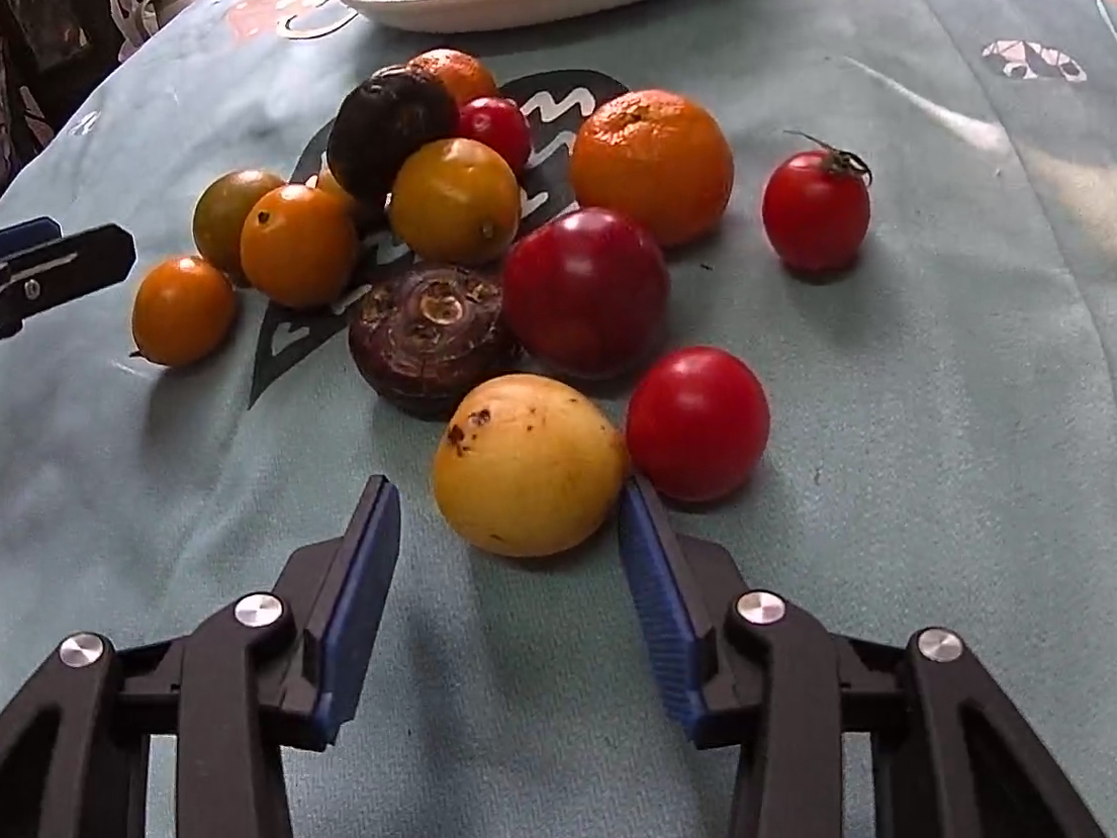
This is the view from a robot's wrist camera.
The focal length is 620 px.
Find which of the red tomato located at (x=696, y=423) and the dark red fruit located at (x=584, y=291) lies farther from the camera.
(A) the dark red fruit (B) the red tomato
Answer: A
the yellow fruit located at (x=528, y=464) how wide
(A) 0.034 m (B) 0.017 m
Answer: A
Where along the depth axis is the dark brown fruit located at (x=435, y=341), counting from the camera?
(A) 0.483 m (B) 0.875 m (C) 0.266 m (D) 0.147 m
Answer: D
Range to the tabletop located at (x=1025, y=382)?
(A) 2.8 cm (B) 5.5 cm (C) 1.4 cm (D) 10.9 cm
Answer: D
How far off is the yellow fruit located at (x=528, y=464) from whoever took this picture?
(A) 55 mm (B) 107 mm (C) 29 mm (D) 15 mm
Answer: B
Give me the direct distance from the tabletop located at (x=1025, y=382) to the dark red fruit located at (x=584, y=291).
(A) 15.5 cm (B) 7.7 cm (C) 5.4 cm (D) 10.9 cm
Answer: D
